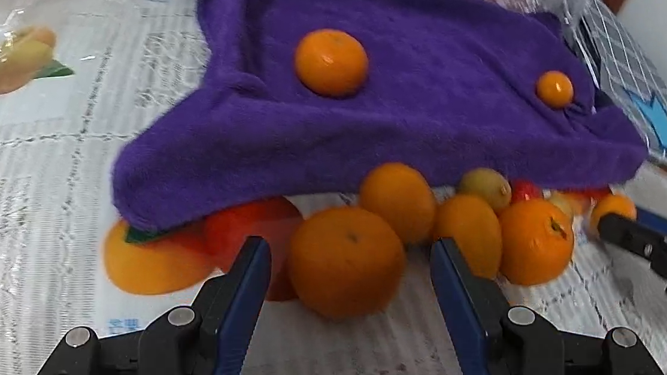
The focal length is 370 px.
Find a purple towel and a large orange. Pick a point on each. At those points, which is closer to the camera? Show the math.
Purple towel: pixel (448, 101), depth ≈ 24.2 cm
Large orange: pixel (348, 260), depth ≈ 11.5 cm
Compare the depths: 11.5 < 24.2
Closer: large orange
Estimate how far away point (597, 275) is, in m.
0.18
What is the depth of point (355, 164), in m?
0.16
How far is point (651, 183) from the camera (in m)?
0.28
